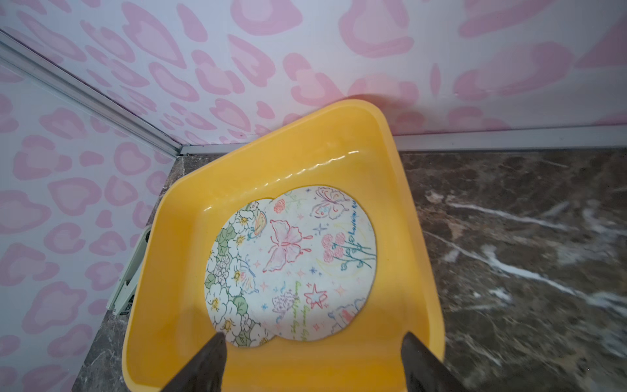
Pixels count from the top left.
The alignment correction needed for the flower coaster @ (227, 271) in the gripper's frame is 12 centimetres to the left and 14 centimetres down.
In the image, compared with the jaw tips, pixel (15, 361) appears lower.
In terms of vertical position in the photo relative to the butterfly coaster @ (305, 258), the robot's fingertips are further down.
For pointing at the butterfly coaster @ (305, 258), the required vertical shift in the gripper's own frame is down.
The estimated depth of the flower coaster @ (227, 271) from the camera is 31 centimetres.
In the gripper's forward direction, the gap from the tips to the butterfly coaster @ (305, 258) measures 14 centimetres.
